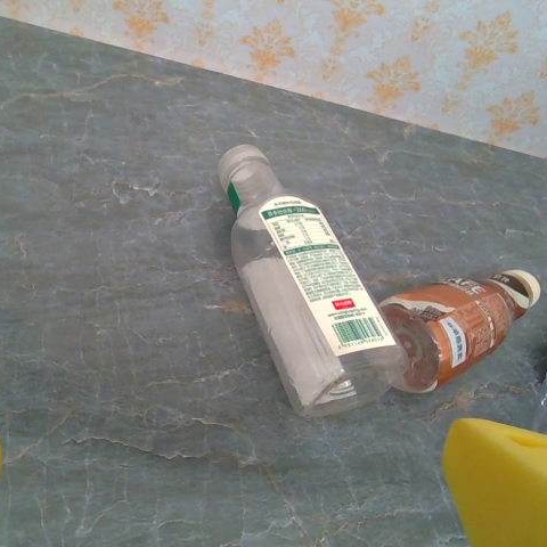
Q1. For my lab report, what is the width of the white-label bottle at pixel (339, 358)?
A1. The real-world width of the white-label bottle at pixel (339, 358) is close to 0.065 m.

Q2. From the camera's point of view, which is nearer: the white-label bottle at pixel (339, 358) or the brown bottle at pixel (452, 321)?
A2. Checking the white-label bottle at pixel (339, 358) against the brown bottle at pixel (452, 321), the one with less depth is the white-label bottle.

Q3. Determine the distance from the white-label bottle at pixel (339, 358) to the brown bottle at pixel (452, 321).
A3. Taking depth into account, the white-label bottle at pixel (339, 358) and the brown bottle at pixel (452, 321) are 0.084 m apart.

